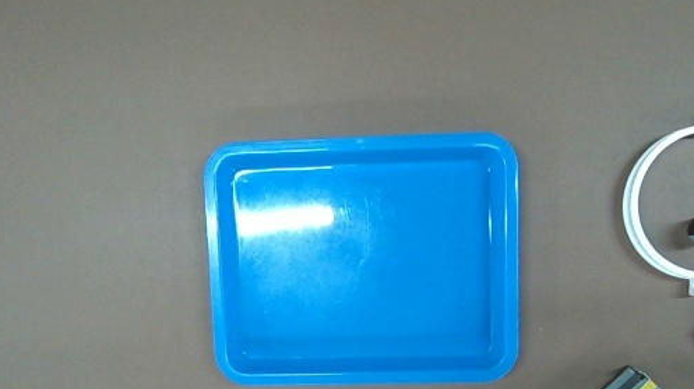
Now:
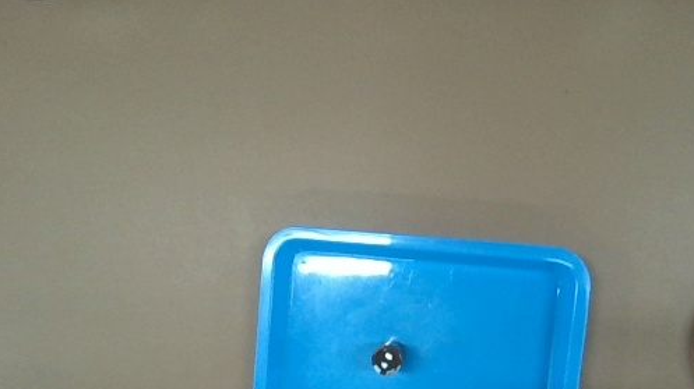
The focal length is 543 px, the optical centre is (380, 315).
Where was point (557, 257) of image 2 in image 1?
[484, 141]
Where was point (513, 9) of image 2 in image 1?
out of view
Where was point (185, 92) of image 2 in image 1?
[100, 23]
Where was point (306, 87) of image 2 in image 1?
[223, 5]
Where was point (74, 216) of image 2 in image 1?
[3, 164]
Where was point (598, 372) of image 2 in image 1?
[535, 249]
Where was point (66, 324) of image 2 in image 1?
[12, 275]
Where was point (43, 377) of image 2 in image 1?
out of view
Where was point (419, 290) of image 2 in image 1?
[360, 193]
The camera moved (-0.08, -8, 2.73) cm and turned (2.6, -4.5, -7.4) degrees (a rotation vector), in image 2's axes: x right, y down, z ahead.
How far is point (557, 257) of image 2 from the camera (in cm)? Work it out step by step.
Same point in image 1: (484, 141)
Lens distortion: small
Without the rotation = (484, 141) rotated by (-2.6, 4.5, 7.4) degrees = (548, 182)
Shift in y = 182 - 257 = -75 px
Pixels from centre = 182 - 315 = -133 px
Depth = (focal length × move down - pixels from centre × move ahead) / shift = (543 × (-8) - (-133) × 2.73) / (-75) = (-4344 - (-363.09)) / (-75) = -3980.91 / (-75) = 53.1 cm
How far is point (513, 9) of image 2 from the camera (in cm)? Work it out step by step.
Same point in image 1: out of view, so can't triangulate
Estimated depth ≈ 54.7 cm
